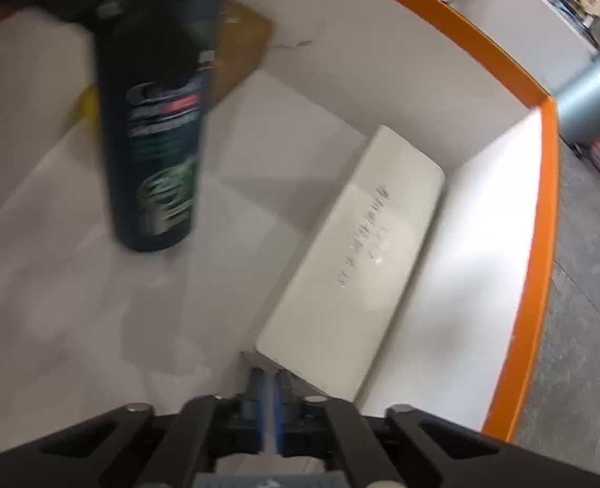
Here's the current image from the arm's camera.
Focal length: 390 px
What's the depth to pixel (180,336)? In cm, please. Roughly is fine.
Approximately 18 centimetres
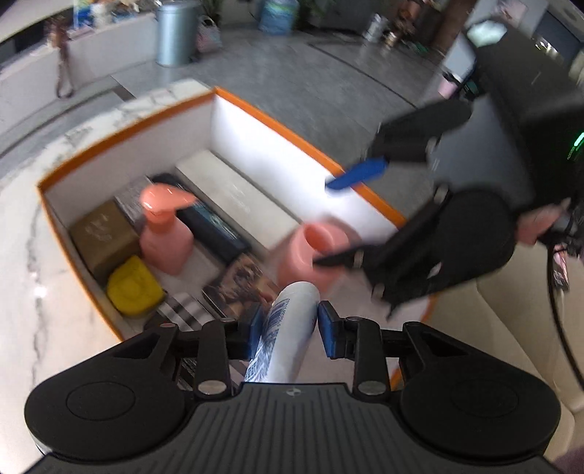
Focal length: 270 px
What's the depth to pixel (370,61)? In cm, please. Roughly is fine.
Approximately 187 centimetres
